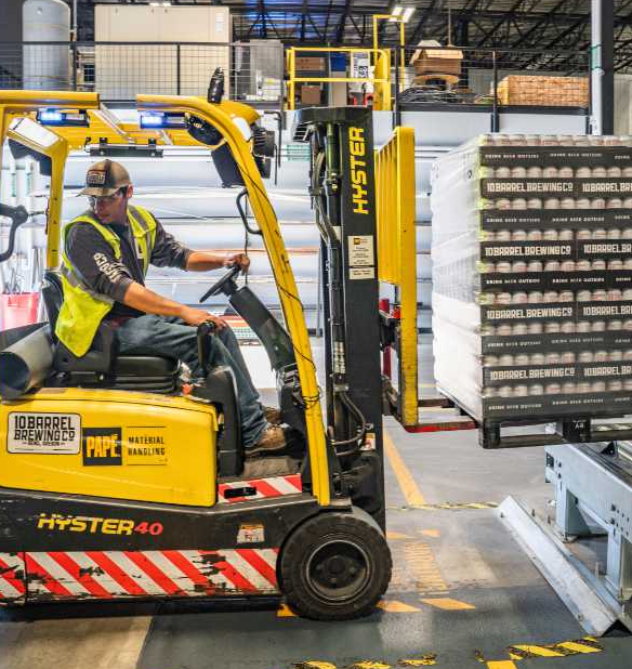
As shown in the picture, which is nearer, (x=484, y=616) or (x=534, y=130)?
(x=484, y=616)

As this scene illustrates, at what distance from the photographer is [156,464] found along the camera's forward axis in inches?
145

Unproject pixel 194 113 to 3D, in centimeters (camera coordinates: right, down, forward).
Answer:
(-55, -100, 351)

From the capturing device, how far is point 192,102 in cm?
347

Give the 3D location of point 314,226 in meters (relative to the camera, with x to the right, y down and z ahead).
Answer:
(-0.03, -1.88, 13.48)

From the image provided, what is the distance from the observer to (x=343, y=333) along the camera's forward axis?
13.1ft

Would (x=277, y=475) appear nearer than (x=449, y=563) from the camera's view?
Yes

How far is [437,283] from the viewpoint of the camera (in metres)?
4.45

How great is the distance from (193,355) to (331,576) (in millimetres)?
1300

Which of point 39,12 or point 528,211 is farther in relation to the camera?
point 39,12

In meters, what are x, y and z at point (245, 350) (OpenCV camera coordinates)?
(-0.95, 0.21, 10.38)

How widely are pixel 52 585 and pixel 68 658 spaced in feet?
1.13

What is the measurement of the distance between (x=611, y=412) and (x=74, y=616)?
9.59ft

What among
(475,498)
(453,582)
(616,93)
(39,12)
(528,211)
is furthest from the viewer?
(616,93)

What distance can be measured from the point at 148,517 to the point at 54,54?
10.3m

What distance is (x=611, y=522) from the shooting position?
4.05 metres

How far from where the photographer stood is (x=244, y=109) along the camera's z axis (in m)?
3.83

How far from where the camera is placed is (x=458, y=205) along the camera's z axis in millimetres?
3956

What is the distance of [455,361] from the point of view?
4159 millimetres

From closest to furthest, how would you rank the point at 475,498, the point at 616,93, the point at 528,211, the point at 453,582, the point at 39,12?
the point at 528,211 → the point at 453,582 → the point at 475,498 → the point at 39,12 → the point at 616,93

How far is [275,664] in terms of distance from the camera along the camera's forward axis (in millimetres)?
3497

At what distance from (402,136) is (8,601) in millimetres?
2976

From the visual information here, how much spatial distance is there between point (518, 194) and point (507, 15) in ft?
67.9
